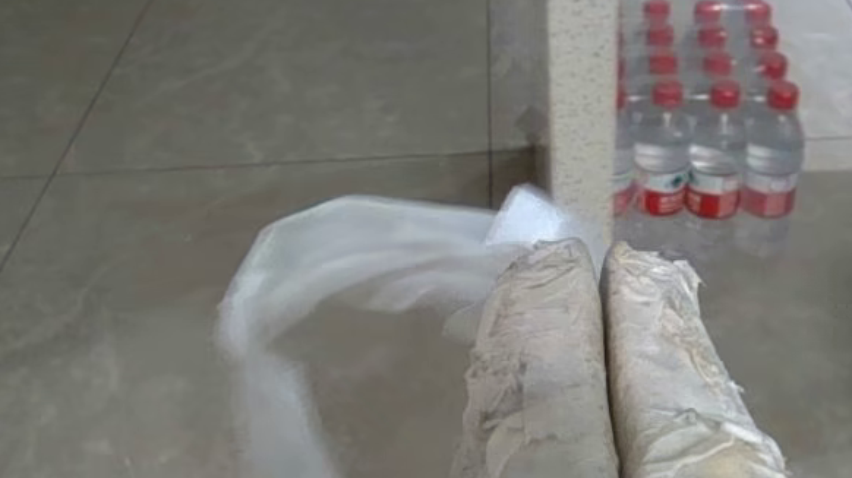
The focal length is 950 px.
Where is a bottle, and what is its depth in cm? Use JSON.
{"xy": [773, 160], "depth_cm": 103.3}
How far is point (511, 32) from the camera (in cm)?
155.5
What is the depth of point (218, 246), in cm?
118.1
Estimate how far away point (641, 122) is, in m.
1.009
